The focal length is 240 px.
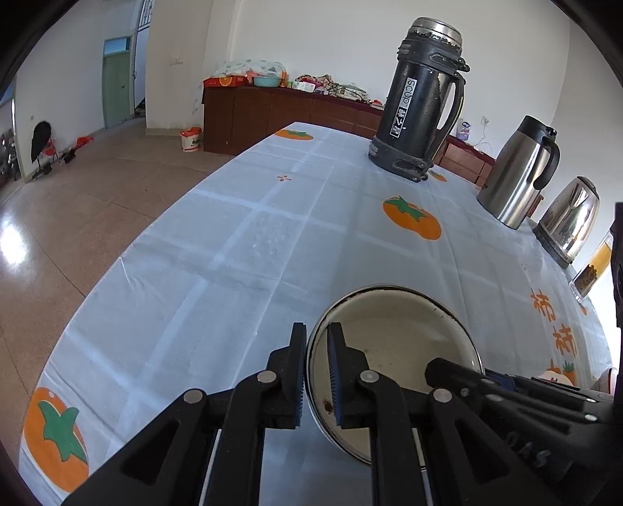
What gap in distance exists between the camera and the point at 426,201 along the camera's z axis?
13.92 inches

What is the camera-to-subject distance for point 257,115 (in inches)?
73.88

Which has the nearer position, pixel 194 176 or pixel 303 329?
pixel 303 329

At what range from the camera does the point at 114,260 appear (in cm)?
109.6

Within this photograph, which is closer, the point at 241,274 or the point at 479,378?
the point at 479,378

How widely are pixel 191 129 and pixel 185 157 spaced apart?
43.6 cm

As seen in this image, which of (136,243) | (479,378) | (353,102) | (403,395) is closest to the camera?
(403,395)

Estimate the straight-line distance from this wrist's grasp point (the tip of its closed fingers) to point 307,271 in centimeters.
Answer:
7.7

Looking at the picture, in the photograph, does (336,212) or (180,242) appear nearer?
(180,242)

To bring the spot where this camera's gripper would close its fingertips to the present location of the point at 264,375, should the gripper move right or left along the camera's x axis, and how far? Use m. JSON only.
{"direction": "left", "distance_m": 0.018}

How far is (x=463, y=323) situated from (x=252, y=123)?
239.3 cm

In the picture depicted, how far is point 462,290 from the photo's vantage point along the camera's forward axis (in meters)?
0.219

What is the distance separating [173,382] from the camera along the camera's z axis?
0.383 ft

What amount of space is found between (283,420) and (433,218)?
0.335 meters

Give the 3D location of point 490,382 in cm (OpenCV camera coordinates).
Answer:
(8.8, 5.7, 8.5)

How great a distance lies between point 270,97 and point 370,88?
961 mm

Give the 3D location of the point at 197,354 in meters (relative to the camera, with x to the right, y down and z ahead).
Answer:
(-0.075, 0.055, 0.133)

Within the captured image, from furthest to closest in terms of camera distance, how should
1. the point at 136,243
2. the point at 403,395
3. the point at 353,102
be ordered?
the point at 353,102
the point at 136,243
the point at 403,395

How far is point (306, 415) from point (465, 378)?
0.092 meters

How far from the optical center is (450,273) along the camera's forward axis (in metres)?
0.235

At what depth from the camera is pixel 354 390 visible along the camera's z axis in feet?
0.245

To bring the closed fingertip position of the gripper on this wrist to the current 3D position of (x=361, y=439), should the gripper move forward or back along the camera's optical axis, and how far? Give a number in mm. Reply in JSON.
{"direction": "back", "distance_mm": 36}

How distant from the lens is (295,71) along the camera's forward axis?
182.4 centimetres

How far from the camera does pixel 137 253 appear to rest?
17.7 cm

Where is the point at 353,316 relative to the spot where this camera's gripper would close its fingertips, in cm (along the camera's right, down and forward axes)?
(2.3, -0.7, 0.5)

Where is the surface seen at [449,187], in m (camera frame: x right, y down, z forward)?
(0.301, -0.180, 0.448)

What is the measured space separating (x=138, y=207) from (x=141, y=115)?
4.153 meters
